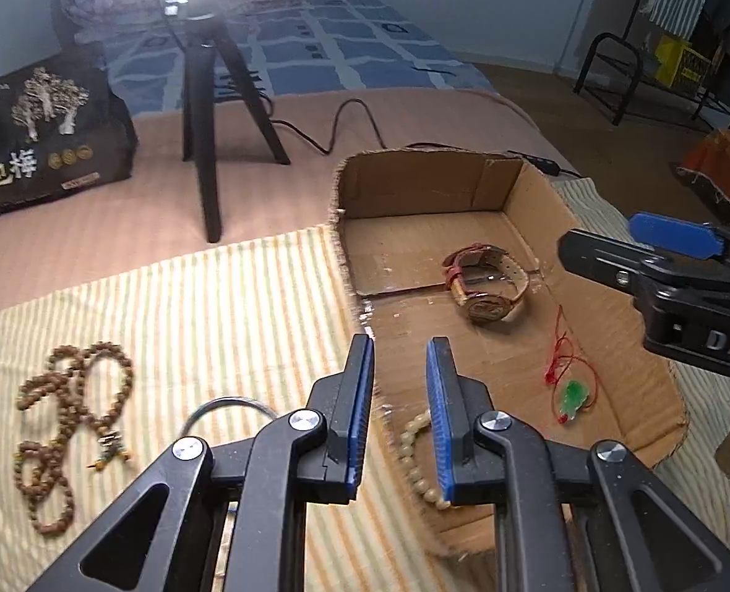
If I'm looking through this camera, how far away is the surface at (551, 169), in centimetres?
40.3 centimetres.
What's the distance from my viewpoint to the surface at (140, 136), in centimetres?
37.7 centimetres.
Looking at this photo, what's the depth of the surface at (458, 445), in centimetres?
7.6 centimetres.
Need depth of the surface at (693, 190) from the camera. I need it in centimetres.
110.3 centimetres.
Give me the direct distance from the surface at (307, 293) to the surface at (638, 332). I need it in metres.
0.230 metres.
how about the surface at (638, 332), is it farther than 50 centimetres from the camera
No.
